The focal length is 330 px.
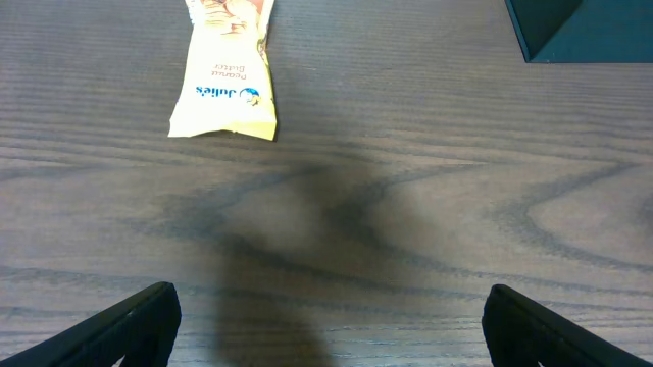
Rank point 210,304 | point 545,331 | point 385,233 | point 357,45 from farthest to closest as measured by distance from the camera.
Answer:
point 357,45
point 385,233
point 210,304
point 545,331

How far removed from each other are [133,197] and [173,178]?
2.6 cm

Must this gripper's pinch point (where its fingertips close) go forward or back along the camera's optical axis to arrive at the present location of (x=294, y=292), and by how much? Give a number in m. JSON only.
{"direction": "forward", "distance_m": 0.094}

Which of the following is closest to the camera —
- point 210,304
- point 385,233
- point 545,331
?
point 545,331

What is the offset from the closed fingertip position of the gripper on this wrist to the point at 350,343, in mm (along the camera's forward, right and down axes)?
(87, 13, 54)

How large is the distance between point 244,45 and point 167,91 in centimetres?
6.3

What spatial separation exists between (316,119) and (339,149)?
1.06 inches

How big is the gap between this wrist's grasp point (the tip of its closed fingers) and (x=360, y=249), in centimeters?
10.7

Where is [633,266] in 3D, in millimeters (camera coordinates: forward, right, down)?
(208, 193, 52)

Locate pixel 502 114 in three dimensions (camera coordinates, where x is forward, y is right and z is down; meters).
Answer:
(0.242, 0.127, -0.051)

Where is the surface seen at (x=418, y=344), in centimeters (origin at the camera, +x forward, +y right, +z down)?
(18.4, 5.0, 8.9)

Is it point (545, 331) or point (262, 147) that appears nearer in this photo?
point (545, 331)

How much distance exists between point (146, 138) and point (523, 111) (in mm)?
267

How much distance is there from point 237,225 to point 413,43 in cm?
19.3

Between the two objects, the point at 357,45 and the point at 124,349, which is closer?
the point at 124,349

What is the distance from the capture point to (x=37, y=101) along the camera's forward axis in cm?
21.8

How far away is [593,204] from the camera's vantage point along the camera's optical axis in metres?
0.222

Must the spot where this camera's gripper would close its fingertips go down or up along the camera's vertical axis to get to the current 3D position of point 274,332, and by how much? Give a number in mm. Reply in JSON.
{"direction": "down", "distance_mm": 48}

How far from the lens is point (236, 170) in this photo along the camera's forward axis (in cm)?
21.2

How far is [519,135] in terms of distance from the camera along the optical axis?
237 millimetres

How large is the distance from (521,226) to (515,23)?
175 millimetres

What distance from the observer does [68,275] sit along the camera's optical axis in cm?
18.3

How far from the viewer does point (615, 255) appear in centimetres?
21.0

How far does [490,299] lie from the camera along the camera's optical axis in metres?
0.092

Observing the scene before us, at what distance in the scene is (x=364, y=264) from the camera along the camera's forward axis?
0.197 metres

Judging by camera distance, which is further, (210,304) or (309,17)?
(309,17)

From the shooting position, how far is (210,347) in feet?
0.578
